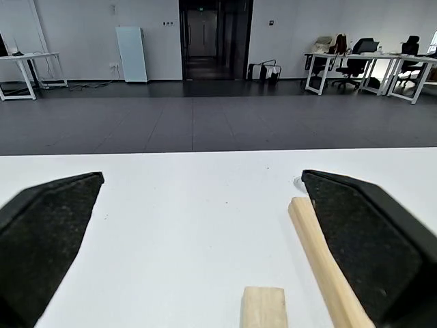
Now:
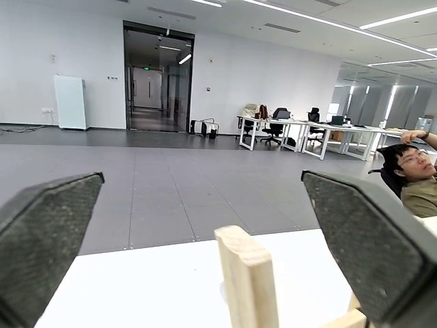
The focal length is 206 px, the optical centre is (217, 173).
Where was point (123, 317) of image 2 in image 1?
[206, 198]
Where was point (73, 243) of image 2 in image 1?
on the gripper
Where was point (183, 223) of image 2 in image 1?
hidden
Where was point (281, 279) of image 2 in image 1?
hidden
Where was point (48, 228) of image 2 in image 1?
on the gripper
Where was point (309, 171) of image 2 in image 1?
on the gripper
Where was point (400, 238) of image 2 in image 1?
on the gripper
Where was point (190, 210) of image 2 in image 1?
hidden
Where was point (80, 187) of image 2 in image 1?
on the gripper
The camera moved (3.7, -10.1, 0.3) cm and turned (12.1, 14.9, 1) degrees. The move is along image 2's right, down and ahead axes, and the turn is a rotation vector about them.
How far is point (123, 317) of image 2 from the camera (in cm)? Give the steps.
In image 1: (206, 198)
Lens distortion: small
Without the rotation = (206, 198) rotated by (-12.1, -14.9, -1) degrees = (149, 248)
Shift in y = 248 - 317 = -69 px
Pixels from centre = 248 - 173 = 75 px
Depth = (focal length · move down - pixels from centre · move ahead) / shift = (206 · (-10.1) - 75 · 0.3) / (-69) = (-2080.6 - 22.5) / (-69) = -2103.1 / (-69) = 30.5 cm
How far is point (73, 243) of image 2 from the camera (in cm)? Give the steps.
In image 1: it moves with the camera, so can't triangulate
Depth ≈ 7.6 cm
